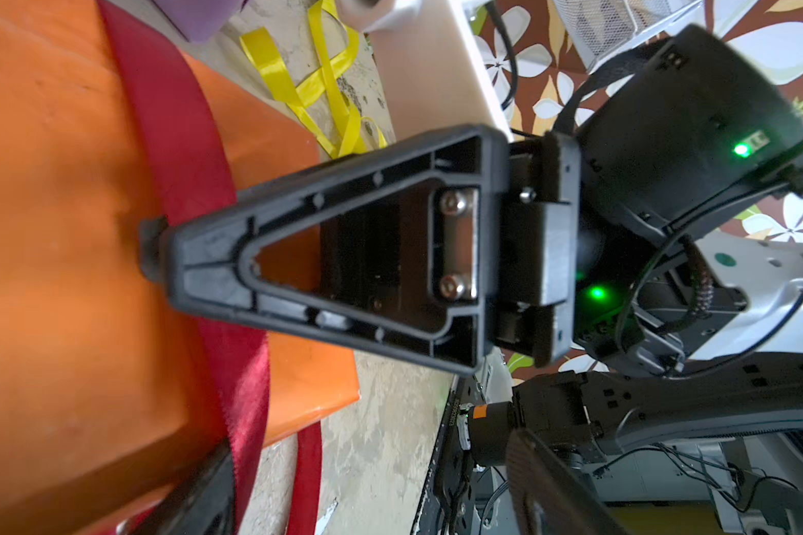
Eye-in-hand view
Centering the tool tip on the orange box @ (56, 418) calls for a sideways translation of 65 mm left.
